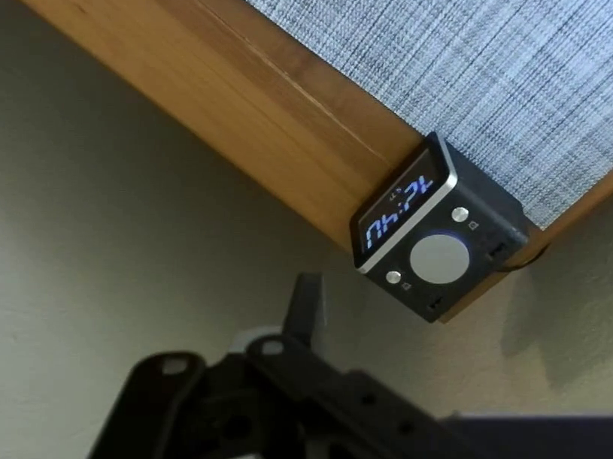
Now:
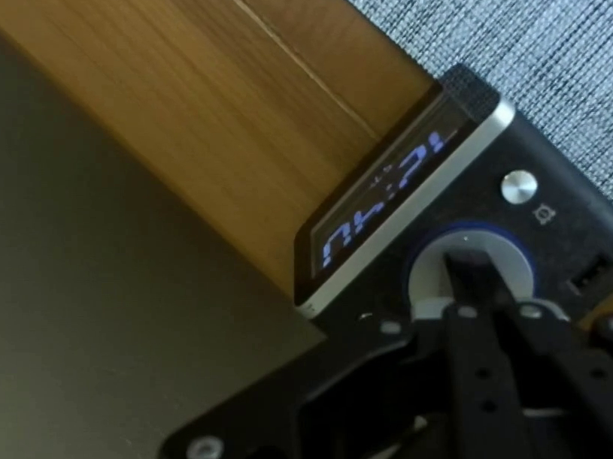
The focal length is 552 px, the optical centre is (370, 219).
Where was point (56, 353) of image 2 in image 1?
[184, 275]
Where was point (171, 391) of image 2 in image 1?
[257, 293]
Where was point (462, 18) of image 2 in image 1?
[436, 102]
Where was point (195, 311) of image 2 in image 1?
[264, 235]
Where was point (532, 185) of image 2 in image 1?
[466, 213]
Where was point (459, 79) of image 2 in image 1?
[434, 145]
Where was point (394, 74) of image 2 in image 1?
[399, 132]
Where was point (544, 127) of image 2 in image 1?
[485, 158]
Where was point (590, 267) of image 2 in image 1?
[497, 247]
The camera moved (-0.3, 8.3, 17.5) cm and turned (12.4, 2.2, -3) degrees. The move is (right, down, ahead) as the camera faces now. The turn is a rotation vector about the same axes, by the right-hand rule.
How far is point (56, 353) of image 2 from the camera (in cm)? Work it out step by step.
Same point in image 1: (184, 275)
Lens distortion: small
With the camera's turn undone = (184, 275) rotated by (-12.4, -2.2, 3) degrees = (145, 391)
Shift in x = 145 - 56 = 89 px
Pixels from centre = 145 - 370 = -225 px
Depth = (focal length * move right - pixels from centre * move ahead) / shift = (552 * (-0.3) - (-225) * 17.5) / 89 = (-165.6 - (-3937.5)) / 89 = 3771.9 / 89 = 42.4 cm
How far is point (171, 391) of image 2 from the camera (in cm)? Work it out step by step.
Same point in image 1: (257, 293)
Lens distortion: small
With the camera's turn undone = (257, 293) rotated by (-12.4, -2.2, 3) degrees = (221, 414)
Shift in x = 221 - 171 = 50 px
Pixels from centre = 221 - 370 = -149 px
Depth = (focal length * move right - pixels from centre * move ahead) / shift = (552 * (-0.3) - (-149) * 17.5) / 50 = (-165.6 - (-2607.5)) / 50 = 2441.9 / 50 = 48.8 cm
